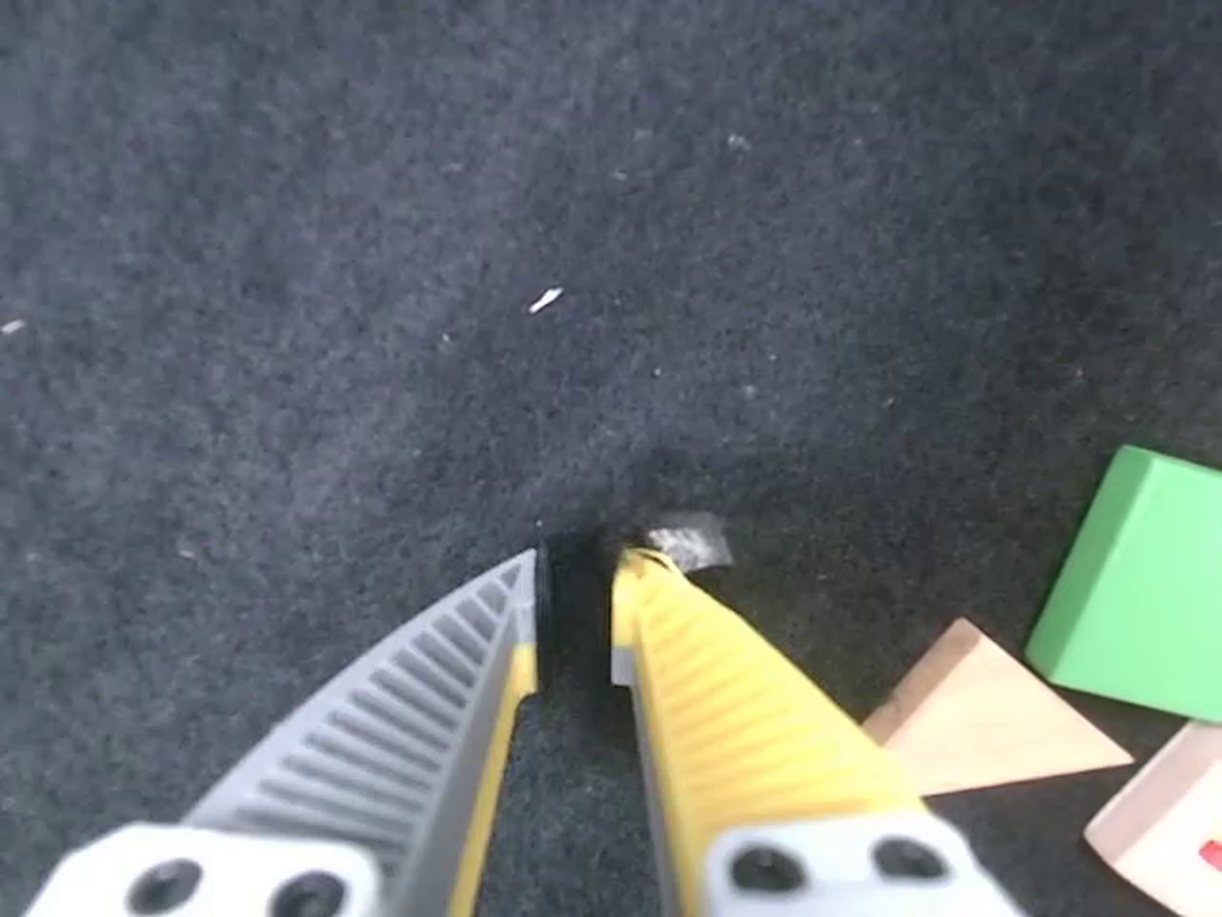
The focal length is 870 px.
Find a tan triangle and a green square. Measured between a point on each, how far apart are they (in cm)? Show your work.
Tan triangle: at (974, 721), depth ≈ 12.8 cm
Green square: at (1131, 621), depth ≈ 12.3 cm
Gap in the image plane ≈ 2.5 cm
Depth gap = 12.8 - 12.3 = 0.5 cm
Distance = sqrt(gap in the image plane^2 + depth gap^2) = sqrt(2.5^2 + 0.5^2) = 2.5 cm
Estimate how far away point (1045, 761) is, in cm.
13.0
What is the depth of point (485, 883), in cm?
13.7
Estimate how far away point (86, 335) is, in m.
0.114
